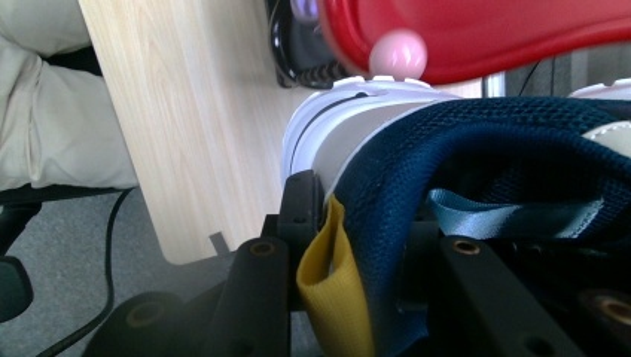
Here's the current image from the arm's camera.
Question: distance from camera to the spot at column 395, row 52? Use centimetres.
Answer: 17.1

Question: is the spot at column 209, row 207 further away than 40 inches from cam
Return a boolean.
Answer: False

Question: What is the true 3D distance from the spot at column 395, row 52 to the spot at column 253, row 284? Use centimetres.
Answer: 14.9

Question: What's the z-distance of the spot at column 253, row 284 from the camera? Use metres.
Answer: 0.063

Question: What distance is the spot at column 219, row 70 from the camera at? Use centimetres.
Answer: 46.9

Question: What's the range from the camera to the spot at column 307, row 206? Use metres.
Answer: 0.089

